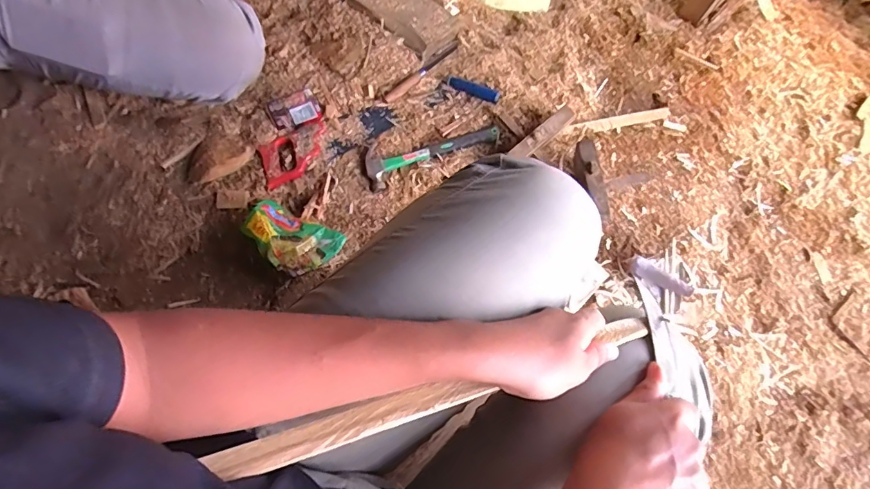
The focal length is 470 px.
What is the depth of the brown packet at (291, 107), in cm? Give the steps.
Edges: (271, 119), (316, 99)
Physical size ≈ 9.7 cm
Size in pixels = √((316 − 271)² + (119 − 99)²) = 49 px
Depth = focal length × physical size ÷ size in pixels = 470 × 9.7 ÷ 49 = 93.0 cm
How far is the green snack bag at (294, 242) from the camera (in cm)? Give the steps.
Edges: (247, 216), (334, 257)
Physical size ≈ 16.3 cm
Size in pixels = √((334 − 247)² + (257 − 216)²) = 96 px
Depth = focal length × physical size ÷ size in pixels = 470 × 16.3 ÷ 96 = 79.8 cm
